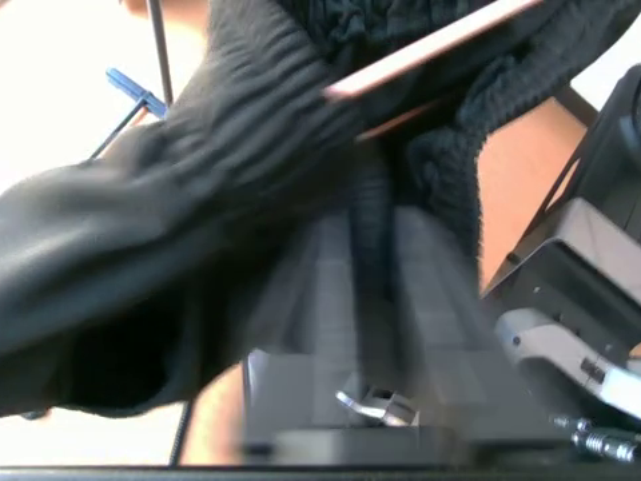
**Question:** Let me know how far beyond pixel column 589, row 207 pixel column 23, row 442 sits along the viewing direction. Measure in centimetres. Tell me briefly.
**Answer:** Just about 61.3 centimeters.

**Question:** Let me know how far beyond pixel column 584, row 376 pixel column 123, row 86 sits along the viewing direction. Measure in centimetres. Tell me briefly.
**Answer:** Just about 75.7 centimeters.

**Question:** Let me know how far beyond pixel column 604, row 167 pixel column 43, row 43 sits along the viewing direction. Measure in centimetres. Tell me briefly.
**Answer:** Just about 71.4 centimeters.

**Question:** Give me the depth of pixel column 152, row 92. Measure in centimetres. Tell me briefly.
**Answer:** Approximately 115.5 centimeters.

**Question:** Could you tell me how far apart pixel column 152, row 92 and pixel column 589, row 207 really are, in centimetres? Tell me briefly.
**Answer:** Estimated: 108.7 centimeters.

